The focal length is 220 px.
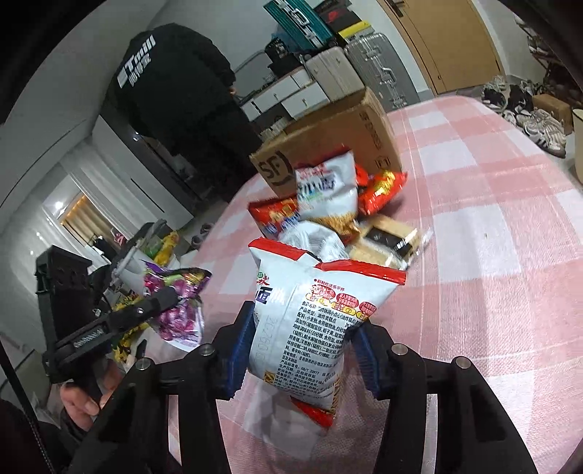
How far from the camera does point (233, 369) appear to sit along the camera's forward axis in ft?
0.239

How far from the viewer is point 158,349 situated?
38.7 cm

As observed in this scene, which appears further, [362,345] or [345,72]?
[345,72]

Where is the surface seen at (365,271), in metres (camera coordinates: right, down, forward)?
(0.032, 0.010, 0.110)

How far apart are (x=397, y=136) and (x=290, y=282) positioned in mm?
386

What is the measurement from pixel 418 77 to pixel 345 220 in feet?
8.573

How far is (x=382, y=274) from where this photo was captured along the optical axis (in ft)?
0.352

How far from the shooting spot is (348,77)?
4.692 ft

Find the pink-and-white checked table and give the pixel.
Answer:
(509, 256)

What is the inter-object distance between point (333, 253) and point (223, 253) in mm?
347

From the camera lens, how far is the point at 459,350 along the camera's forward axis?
0.384 ft

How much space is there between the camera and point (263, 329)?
4.15 inches

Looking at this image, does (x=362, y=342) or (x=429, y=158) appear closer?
(x=362, y=342)

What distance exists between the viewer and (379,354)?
3.07 inches

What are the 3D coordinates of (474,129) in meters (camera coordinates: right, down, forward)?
(0.277, -0.195, 0.240)

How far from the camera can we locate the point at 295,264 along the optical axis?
0.389 feet

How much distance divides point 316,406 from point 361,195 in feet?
0.680

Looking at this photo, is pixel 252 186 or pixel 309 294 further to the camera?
pixel 252 186
